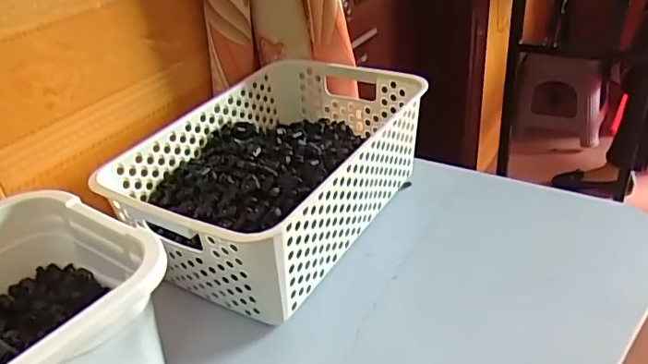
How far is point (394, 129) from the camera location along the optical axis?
531 mm

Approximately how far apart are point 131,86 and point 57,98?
0.08 m

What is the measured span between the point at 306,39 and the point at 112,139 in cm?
24.9

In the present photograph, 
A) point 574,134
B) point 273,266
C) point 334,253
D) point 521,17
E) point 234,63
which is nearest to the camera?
point 273,266

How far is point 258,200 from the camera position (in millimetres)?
473

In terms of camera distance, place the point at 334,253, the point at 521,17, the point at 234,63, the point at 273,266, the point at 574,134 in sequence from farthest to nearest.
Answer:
1. the point at 574,134
2. the point at 521,17
3. the point at 234,63
4. the point at 334,253
5. the point at 273,266

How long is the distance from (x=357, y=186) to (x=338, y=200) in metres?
0.03

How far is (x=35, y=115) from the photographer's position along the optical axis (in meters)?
0.48

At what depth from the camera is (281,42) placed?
650 mm

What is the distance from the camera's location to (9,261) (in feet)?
1.49

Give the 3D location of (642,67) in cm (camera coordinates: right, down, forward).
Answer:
(85.9, -30.7, 148.1)

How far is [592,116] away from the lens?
181.5cm

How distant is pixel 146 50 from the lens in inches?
22.33

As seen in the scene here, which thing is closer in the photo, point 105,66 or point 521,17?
point 105,66

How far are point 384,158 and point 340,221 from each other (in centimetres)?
8.6

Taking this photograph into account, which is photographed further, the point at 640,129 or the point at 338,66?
the point at 640,129

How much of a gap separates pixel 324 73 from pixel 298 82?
4.1 cm

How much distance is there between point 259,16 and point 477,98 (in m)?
1.45

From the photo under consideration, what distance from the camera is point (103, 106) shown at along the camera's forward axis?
0.54 metres

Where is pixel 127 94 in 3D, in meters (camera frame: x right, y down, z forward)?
(-0.199, -0.088, 0.557)

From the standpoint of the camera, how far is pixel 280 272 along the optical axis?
1.416ft

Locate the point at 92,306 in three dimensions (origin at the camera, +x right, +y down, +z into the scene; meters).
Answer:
(-0.139, 0.074, 0.330)

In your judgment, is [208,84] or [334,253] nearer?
[334,253]
